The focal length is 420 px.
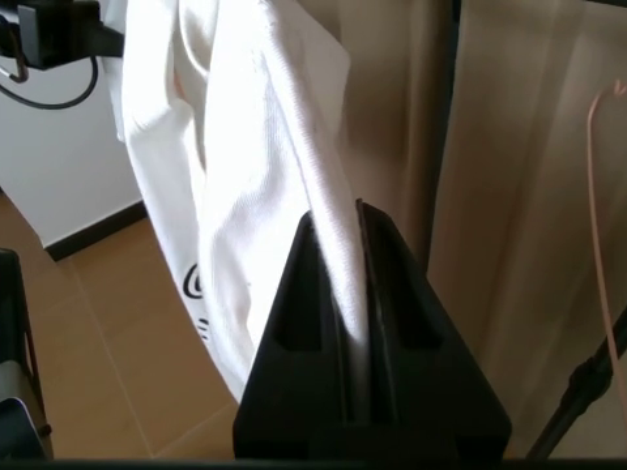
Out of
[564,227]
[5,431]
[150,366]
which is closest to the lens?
[5,431]

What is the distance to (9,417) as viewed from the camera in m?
0.40

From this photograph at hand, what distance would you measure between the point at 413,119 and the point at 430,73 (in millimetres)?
85

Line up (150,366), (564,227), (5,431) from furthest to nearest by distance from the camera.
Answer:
1. (150,366)
2. (564,227)
3. (5,431)

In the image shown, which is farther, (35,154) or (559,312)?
(35,154)

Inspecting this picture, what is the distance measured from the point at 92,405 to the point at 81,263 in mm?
647

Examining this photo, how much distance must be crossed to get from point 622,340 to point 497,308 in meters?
0.48

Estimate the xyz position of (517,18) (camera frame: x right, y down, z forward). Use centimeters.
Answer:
(27.5, -29.1, 56.2)

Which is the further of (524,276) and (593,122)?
(524,276)

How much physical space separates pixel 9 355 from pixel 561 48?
0.77m

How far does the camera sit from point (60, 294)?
1589 mm

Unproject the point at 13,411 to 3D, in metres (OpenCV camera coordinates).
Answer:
(-0.293, 0.173, 0.406)

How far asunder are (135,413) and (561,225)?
3.991 ft

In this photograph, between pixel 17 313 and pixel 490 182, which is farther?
pixel 490 182

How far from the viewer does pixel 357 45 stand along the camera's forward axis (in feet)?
2.43

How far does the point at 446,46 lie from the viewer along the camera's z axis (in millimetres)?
651

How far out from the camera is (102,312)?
1505 mm

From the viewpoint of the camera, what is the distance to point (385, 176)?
89.6 cm

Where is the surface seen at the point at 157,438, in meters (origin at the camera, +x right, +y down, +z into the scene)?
(-0.446, 0.580, 1.197)

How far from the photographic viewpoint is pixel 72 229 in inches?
67.69

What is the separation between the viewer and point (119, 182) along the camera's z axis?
1700 millimetres

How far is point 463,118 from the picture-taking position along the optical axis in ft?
2.20

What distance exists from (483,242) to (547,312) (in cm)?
17.6
